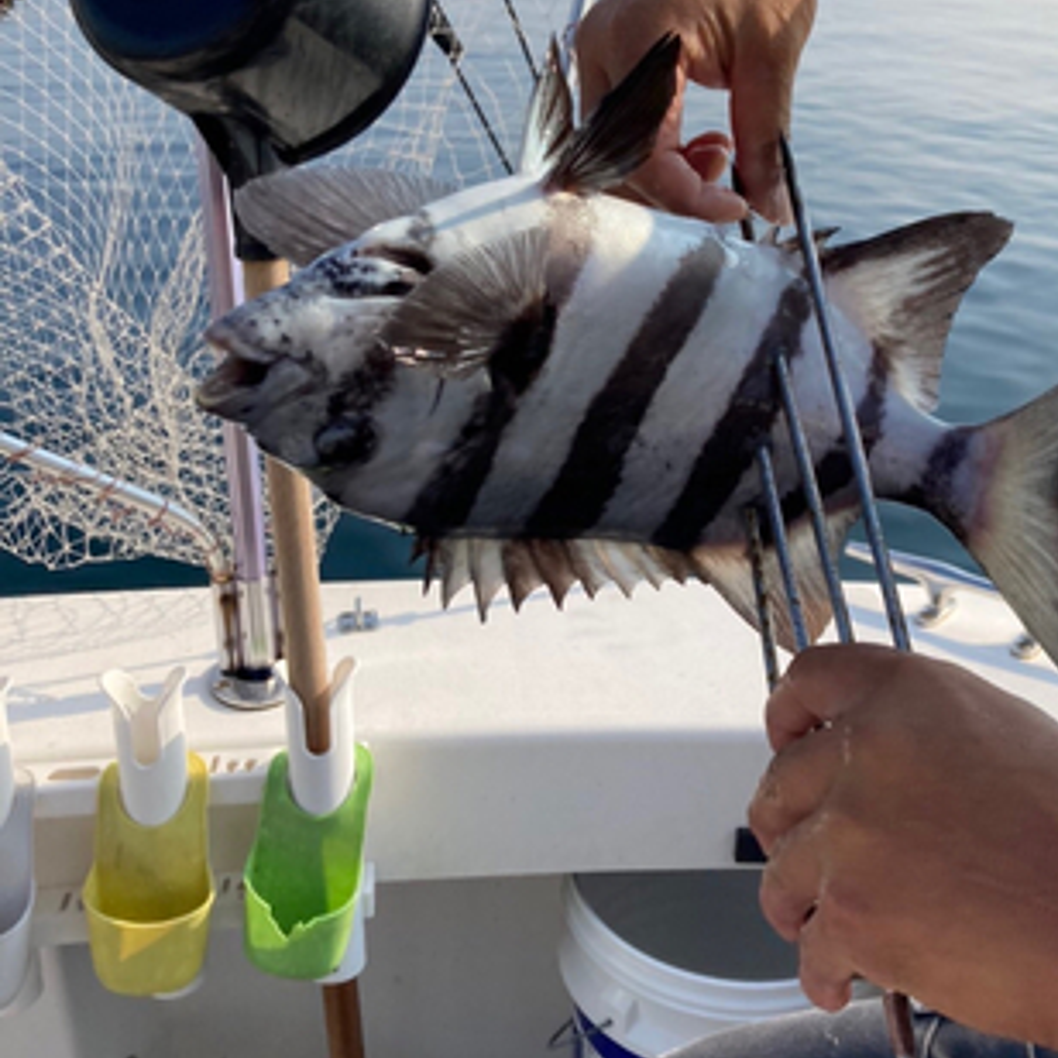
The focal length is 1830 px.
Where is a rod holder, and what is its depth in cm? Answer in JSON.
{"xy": [314, 850], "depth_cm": 142.5}
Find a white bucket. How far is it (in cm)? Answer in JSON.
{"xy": [657, 994], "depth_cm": 154.1}
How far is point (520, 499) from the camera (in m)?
0.913
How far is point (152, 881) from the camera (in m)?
1.428
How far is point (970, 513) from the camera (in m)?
0.937
